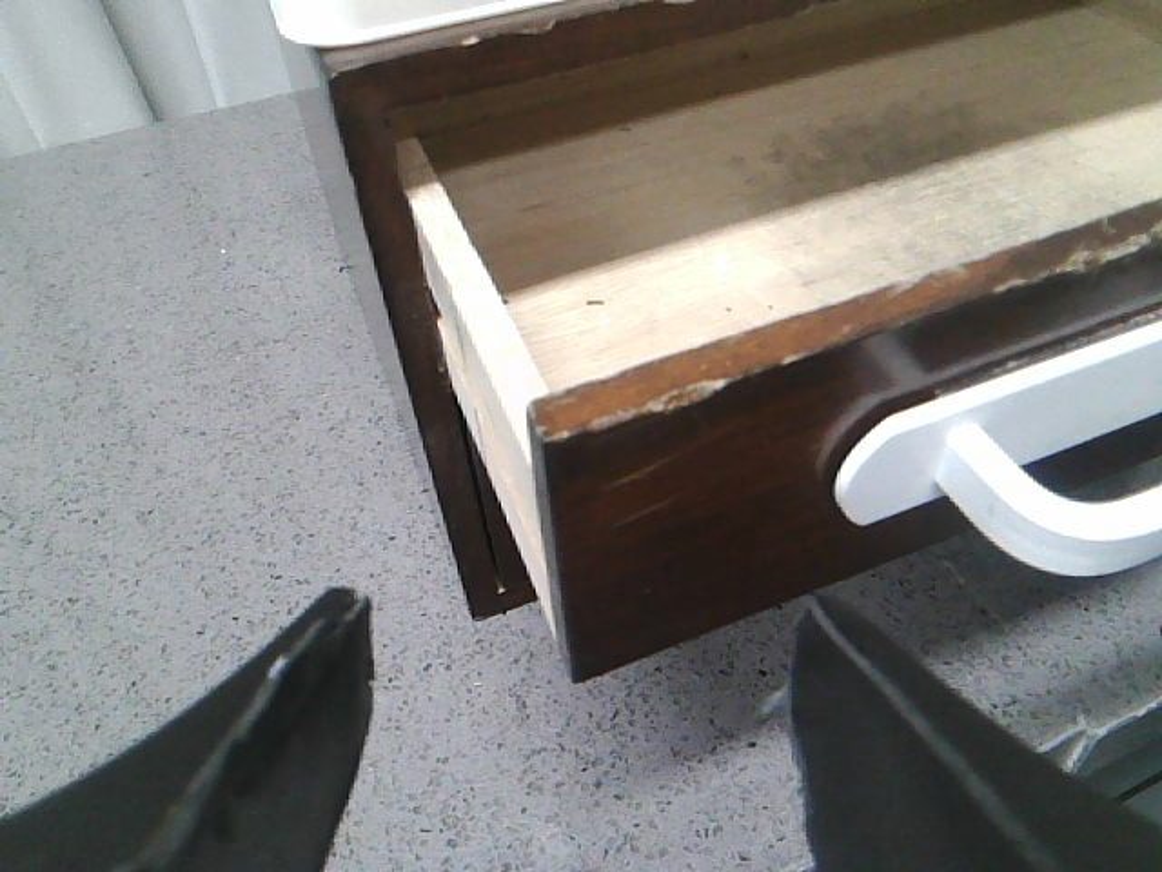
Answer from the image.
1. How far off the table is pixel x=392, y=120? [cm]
About 19.6 cm.
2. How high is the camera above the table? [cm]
About 28.5 cm.
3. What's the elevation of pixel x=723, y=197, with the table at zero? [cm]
About 11.6 cm.
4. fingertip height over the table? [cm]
About 18.1 cm.
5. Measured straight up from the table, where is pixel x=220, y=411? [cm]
About 0.0 cm.
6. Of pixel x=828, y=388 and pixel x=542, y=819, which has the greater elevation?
Pixel x=828, y=388.
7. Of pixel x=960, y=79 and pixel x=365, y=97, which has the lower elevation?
Pixel x=960, y=79.
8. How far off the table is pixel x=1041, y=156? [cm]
About 11.0 cm.
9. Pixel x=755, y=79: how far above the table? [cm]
About 12.2 cm.
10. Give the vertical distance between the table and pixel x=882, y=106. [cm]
About 11.5 cm.
